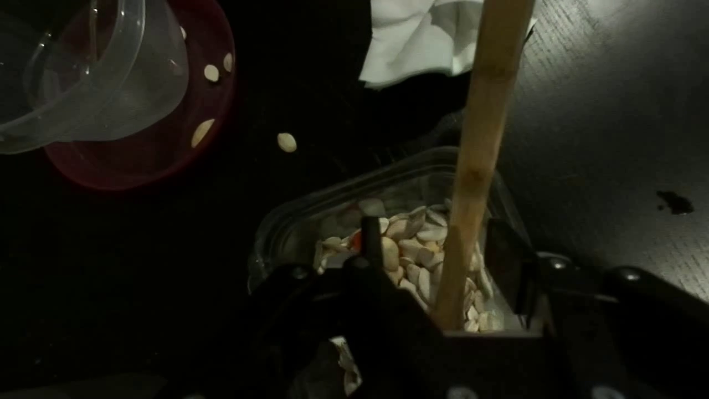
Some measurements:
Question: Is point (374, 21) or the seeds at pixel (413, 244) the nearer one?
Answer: the seeds at pixel (413, 244)

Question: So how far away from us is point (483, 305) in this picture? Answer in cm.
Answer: around 22.6 cm

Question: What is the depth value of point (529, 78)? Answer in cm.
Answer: around 27.6 cm

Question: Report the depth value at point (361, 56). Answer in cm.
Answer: around 31.0 cm

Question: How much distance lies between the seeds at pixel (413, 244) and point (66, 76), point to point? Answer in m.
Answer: around 0.324 m

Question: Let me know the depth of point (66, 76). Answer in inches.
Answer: around 13.5 in

